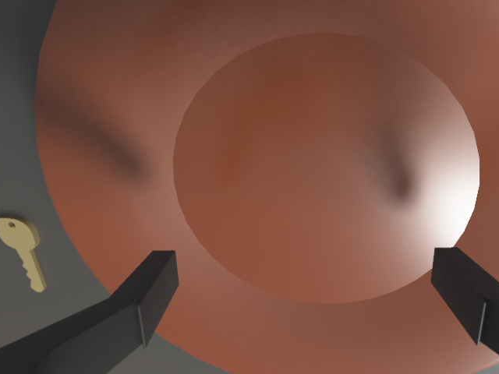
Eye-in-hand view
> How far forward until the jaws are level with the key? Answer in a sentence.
The key lies ahead of the gripper tips, along the gripper axis, by 5.7cm.
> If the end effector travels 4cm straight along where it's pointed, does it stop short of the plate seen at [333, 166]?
no
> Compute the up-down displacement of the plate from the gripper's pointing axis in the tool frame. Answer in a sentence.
Relative to where the jaws point in the wrist view, the plate is 3.2cm up.
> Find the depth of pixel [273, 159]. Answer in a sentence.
Pixel [273, 159] has a depth from the camera of 14.5cm.
